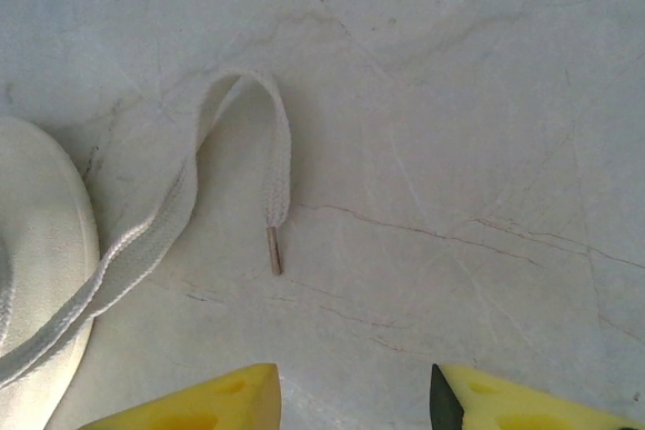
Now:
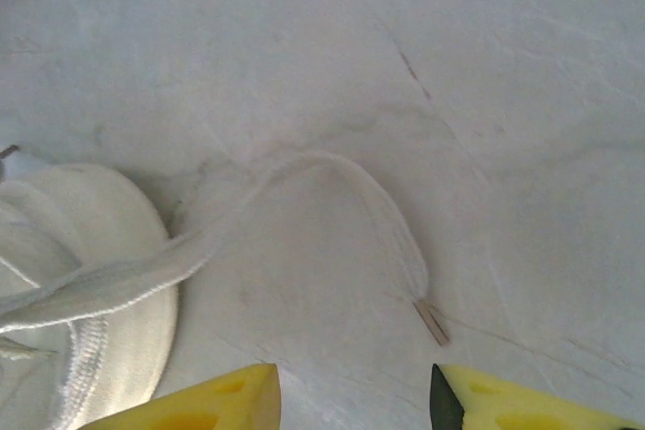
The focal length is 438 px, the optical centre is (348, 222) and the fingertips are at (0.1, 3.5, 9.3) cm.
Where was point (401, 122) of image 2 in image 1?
[300, 29]
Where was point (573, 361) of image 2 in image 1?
[483, 241]
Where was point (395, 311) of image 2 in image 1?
[312, 221]
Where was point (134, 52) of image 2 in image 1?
[37, 1]
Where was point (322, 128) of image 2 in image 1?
[226, 48]
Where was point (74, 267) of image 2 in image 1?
out of view
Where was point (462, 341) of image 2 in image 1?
[378, 240]
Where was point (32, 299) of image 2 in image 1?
out of view
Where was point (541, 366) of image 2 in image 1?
[454, 251]
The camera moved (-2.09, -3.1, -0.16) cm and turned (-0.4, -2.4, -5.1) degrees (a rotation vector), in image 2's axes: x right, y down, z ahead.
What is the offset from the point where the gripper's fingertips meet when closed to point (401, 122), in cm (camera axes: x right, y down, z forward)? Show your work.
In image 1: (300, 29)
Lens distortion: small
With the camera's turn undone = (300, 29) rotated by (0.4, 2.4, 5.1) degrees = (336, 23)
Disparity in y = 23 - 122 = -99 px
Pixels from centre = 23 - 222 = -199 px
Depth = (focal length · move down - pixels from centre · move ahead) / disparity = (438 · (-3.1) - (-199) · (-0.16)) / (-99) = (-1357.8 - 31.84) / (-99) = -1389.64 / (-99) = 14.0 cm
Right of the camera = (x - centre x) · depth / focal length = (401 - 348) · 14.0 / 438 = 1.7 cm
Down from the camera = (y - centre y) · depth / focal length = (122 - 222) · 14.0 / 438 = -3.2 cm
Offset = (right, down, depth) - fingertips = (1.7, -3.2, 14.0) - (0.1, 3.5, 9.3) = (1.6, -6.7, 4.7) cm
Between the fingers? no
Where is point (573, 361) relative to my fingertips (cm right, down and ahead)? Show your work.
In image 1: (483, 241)
Lens distortion: small
With the camera's turn undone = (483, 241) rotated by (0.4, 2.4, 5.1) degrees = (501, 251)
Disparity in y = 251 - 361 = -110 px
Pixels from centre = 251 - 222 = 29 px
Depth = (focal length · move down - pixels from centre · move ahead) / disparity = (438 · (-3.1) - 29 · (-0.16)) / (-110) = (-1357.8 - (-4.64)) / (-110) = -1353.16 / (-110) = 12.3 cm
Right of the camera = (x - centre x) · depth / focal length = (573 - 348) · 12.3 / 438 = 6.3 cm
Down from the camera = (y - centre y) · depth / focal length = (361 - 222) · 12.3 / 438 = 3.9 cm
Offset = (right, down, depth) - fingertips = (6.3, 3.9, 12.3) - (0.1, 3.5, 9.3) = (6.2, 0.4, 3.0) cm
Between the fingers? no
